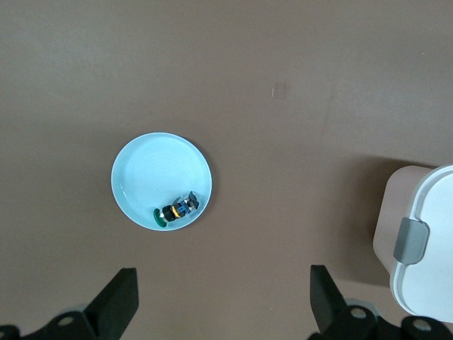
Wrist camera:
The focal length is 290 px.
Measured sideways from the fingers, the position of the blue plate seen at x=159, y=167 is 15.1 cm to the left.
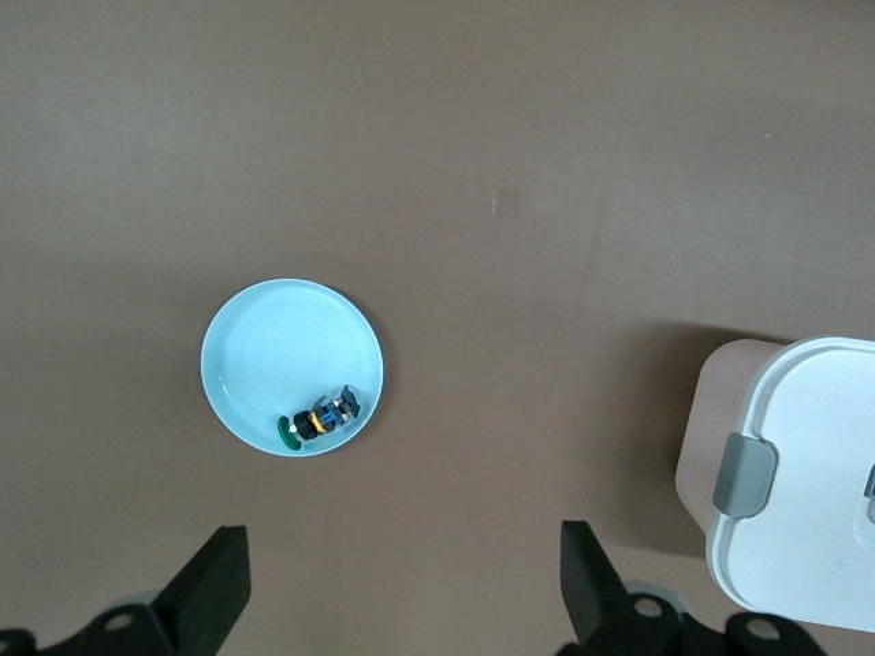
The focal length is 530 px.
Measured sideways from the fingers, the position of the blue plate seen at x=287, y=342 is 15.0 cm to the left.
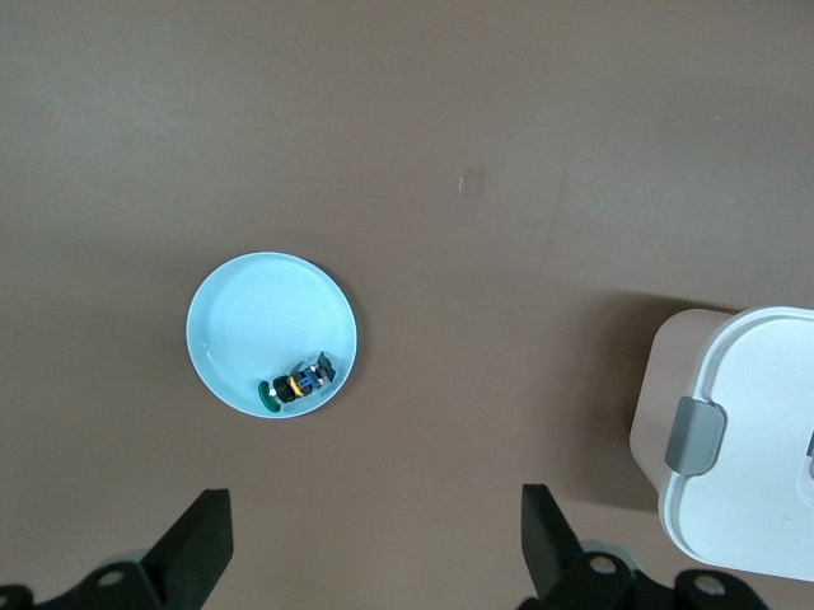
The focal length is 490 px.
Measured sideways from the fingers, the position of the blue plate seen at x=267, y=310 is 14.9 cm to the left.
